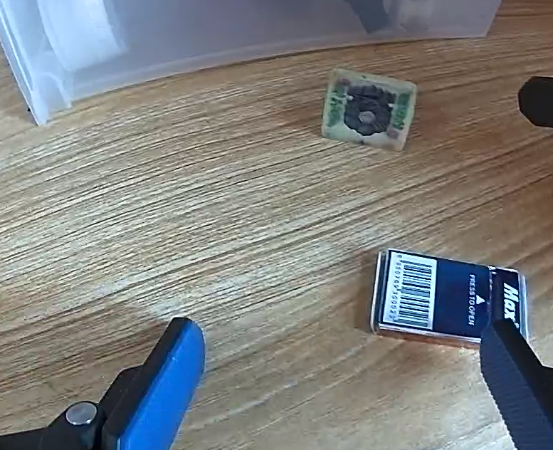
- what is the distance from camera to pixel column 509, row 129 minus the distance to pixel column 353, row 424
Give it in cm. No need to be exact. Number only.
= 6
- How far away does pixel column 255, row 326 sit from the point where this was shot? Give it in cm. No need to be exact. Number only.
= 13
- Can you measure pixel column 243, row 188 to pixel column 255, row 326? Give it in cm. No need to be exact. Number only.
= 5
- How far is pixel column 552, row 335 from pixel column 493, row 77? Give it in cm. No need to be exact. Number only.
= 14
- how far pixel column 353, row 424 from pixel column 509, row 129
Give it in cm. No need to be exact. Number only.
= 15
